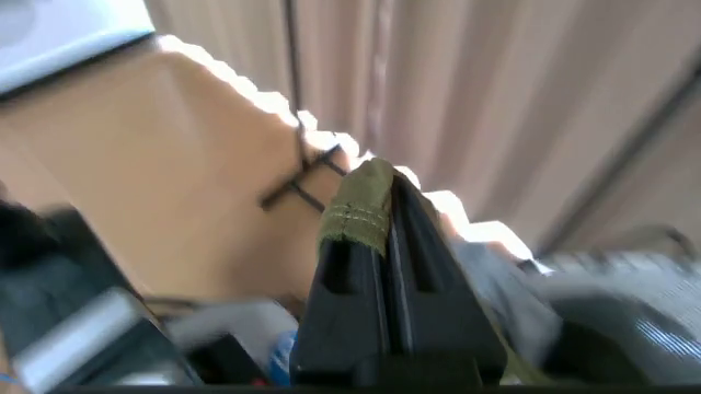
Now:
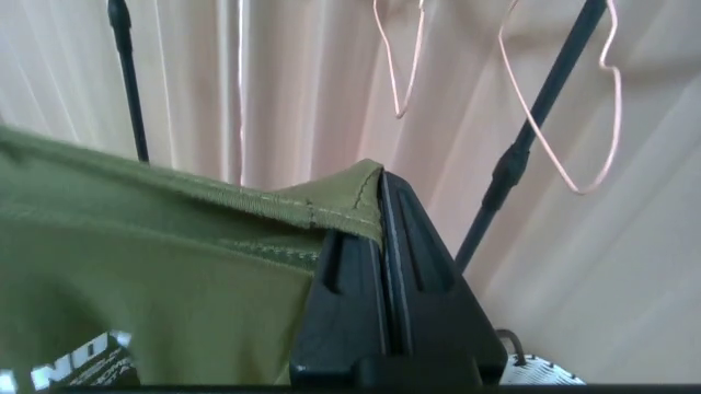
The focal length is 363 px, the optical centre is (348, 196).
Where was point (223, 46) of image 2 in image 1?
out of view
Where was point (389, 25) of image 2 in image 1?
out of view
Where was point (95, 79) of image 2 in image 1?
out of view
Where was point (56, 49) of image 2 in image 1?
out of view
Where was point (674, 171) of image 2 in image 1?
out of view
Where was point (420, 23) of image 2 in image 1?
out of view
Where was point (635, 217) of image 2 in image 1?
out of view
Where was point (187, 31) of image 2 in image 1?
out of view
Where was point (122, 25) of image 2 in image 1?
out of view
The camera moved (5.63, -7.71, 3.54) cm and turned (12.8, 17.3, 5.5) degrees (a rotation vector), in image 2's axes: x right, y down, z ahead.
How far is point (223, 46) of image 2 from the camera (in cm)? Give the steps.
In image 1: out of view, so can't triangulate
Depth ≈ 71.8 cm
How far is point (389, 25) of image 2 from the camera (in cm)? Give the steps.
In image 1: out of view, so can't triangulate
Depth ≈ 60.4 cm
